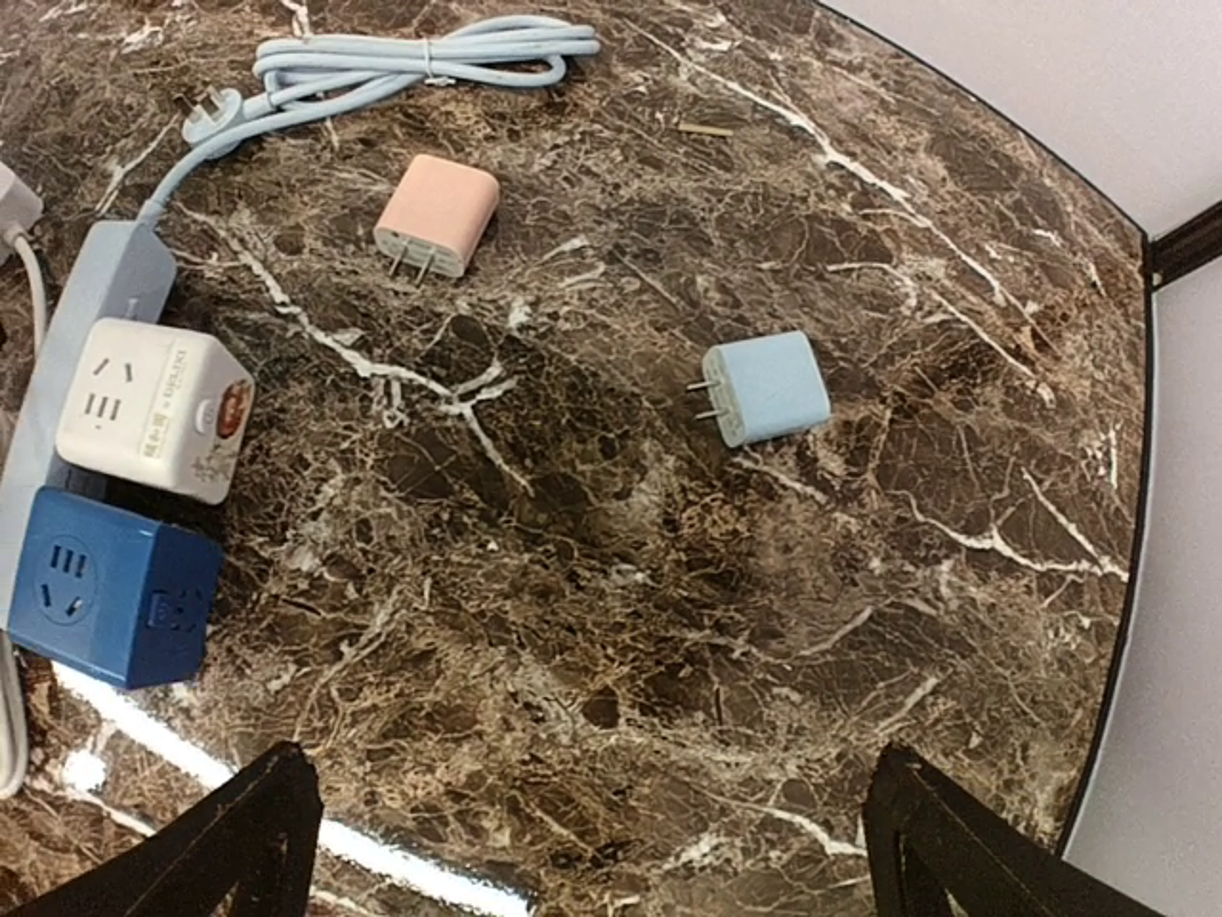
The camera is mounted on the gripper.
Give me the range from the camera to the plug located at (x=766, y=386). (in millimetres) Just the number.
261
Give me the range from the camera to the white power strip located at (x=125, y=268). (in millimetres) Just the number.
210
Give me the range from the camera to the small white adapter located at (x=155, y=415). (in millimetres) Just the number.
191
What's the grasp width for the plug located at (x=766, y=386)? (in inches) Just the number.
1.9
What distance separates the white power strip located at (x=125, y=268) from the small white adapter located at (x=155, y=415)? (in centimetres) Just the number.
7.6
